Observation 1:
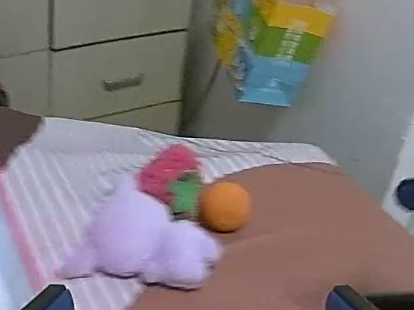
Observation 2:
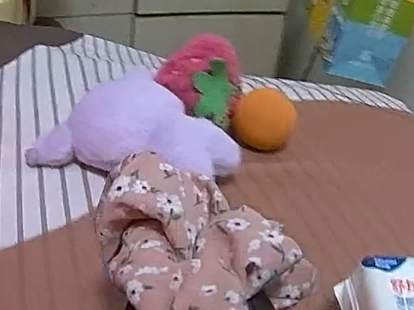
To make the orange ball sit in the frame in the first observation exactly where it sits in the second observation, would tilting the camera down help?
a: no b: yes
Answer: b: yes
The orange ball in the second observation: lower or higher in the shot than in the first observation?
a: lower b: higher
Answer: b: higher
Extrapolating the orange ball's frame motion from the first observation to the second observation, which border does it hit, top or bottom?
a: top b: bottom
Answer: a: top
